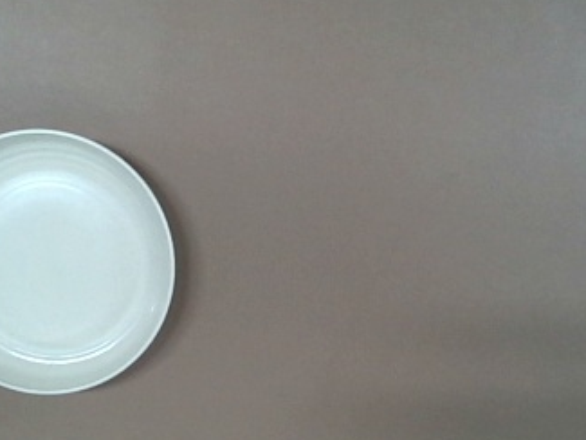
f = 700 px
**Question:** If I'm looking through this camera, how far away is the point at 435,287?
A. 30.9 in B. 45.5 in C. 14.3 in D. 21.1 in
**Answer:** D

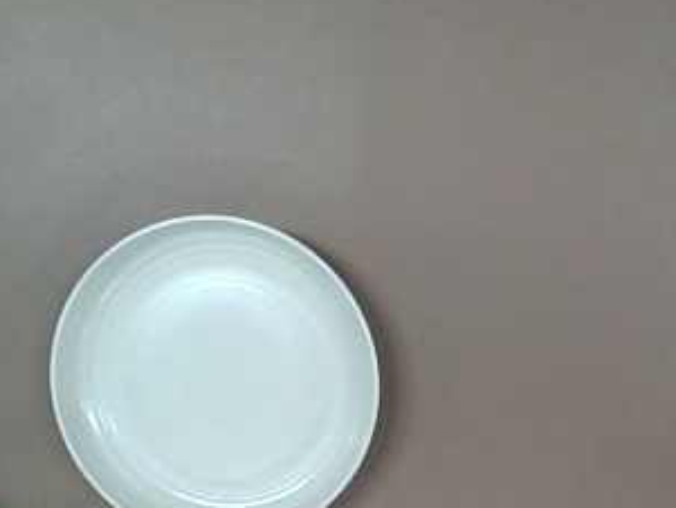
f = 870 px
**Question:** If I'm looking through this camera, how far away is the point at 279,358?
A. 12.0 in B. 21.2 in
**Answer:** B

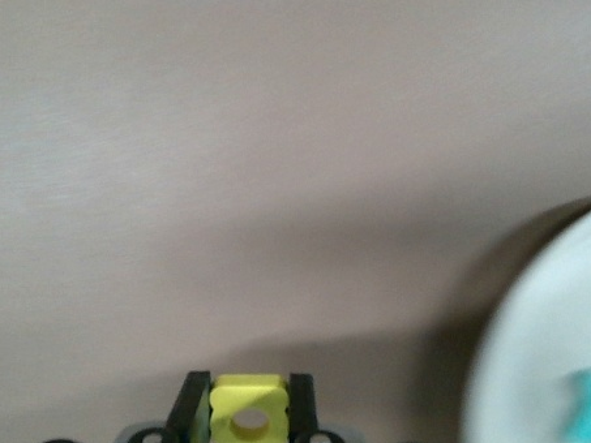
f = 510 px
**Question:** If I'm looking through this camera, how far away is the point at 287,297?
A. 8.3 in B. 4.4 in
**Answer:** A

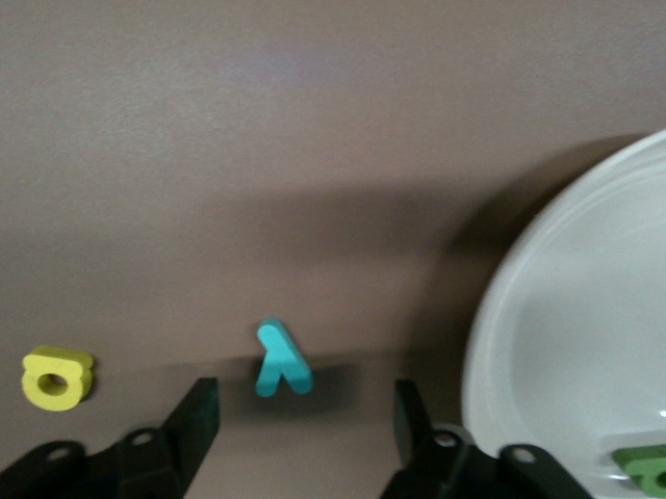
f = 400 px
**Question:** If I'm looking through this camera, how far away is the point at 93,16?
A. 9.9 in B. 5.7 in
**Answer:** B

